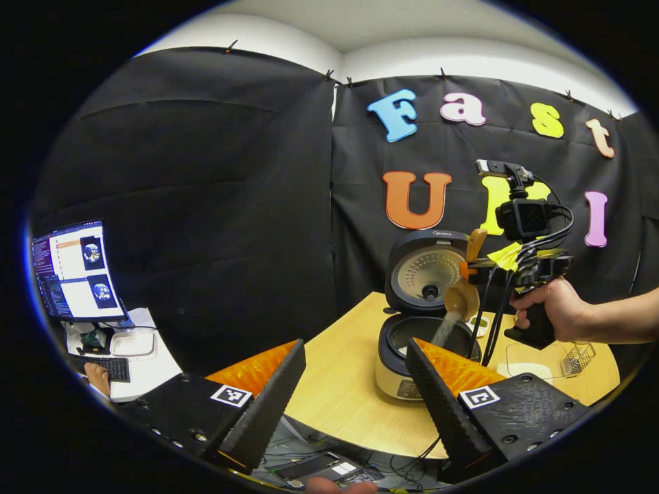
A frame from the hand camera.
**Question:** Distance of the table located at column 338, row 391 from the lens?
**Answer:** 389 millimetres from the camera.

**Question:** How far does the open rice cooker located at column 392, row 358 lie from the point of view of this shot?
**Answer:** The camera is 362 millimetres from the open rice cooker located at column 392, row 358.

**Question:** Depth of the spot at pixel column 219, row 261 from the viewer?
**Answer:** Maybe 697 millimetres.

